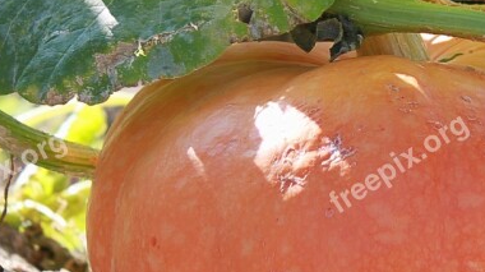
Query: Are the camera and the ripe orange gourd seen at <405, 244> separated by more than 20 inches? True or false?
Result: True
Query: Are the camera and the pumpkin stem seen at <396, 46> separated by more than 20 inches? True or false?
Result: True
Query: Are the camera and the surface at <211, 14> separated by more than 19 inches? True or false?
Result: True
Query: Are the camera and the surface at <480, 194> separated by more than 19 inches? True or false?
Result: True
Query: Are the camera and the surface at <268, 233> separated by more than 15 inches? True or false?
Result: True
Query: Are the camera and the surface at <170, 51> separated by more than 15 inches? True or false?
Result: True
